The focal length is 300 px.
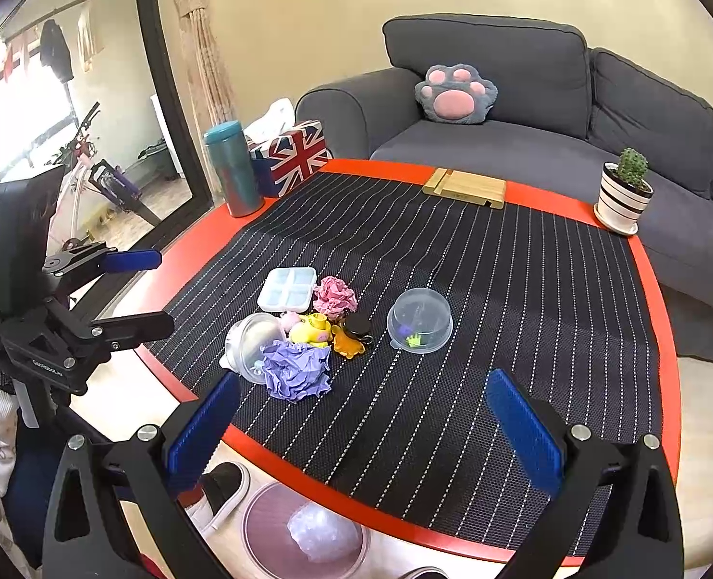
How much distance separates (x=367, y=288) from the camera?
1.019ft

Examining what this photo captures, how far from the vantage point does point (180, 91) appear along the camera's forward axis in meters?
1.057

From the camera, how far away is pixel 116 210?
1963mm

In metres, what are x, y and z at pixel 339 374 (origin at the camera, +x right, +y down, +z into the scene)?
(-0.015, 0.073, 0.247)

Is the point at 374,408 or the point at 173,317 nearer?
the point at 374,408

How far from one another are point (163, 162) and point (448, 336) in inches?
112.78

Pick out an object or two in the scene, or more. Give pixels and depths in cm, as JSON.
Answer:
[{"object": "pink trash bin", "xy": [266, 514], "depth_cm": 40.7}, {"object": "crumpled purple paper", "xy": [297, 370], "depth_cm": 21.8}, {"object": "crumpled pink paper", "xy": [334, 297], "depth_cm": 27.5}]

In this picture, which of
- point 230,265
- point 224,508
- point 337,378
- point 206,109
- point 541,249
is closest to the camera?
point 337,378

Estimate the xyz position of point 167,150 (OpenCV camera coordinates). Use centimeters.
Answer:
(-161.6, -118.4, 194.1)

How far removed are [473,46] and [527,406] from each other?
1127mm

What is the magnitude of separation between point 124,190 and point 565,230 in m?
1.872

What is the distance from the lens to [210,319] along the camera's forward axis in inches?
12.28

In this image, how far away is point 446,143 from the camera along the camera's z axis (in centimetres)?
69.1

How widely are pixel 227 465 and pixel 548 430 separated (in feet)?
2.460

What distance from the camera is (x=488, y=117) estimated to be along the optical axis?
0.867 meters

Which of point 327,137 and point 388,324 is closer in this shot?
point 388,324

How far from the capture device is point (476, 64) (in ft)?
2.423

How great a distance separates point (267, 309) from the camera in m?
0.304
